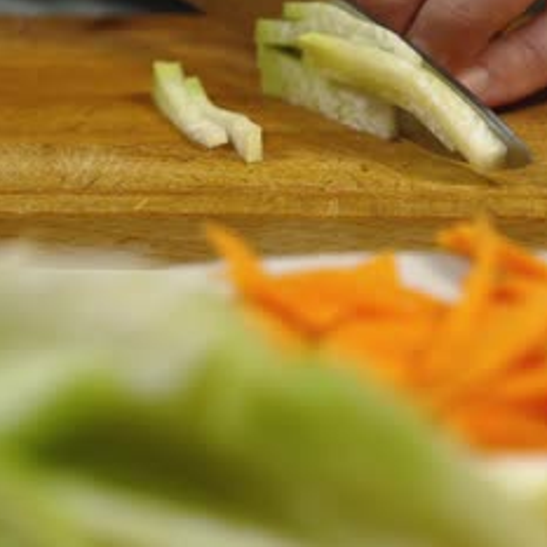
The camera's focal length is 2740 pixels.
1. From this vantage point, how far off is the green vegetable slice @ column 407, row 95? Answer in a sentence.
Along the camera's viewing axis, the green vegetable slice @ column 407, row 95 is 912 millimetres out.
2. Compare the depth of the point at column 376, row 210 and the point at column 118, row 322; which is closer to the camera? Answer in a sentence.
Between the point at column 376, row 210 and the point at column 118, row 322, the one more in the foreground is the point at column 118, row 322.
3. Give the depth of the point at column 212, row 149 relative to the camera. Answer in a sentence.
Looking through the camera, the point at column 212, row 149 is about 917 millimetres away.
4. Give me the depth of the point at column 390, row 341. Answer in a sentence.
Looking through the camera, the point at column 390, row 341 is about 691 millimetres away.
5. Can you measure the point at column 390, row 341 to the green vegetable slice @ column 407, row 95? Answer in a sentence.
The point at column 390, row 341 and the green vegetable slice @ column 407, row 95 are 231 millimetres apart.
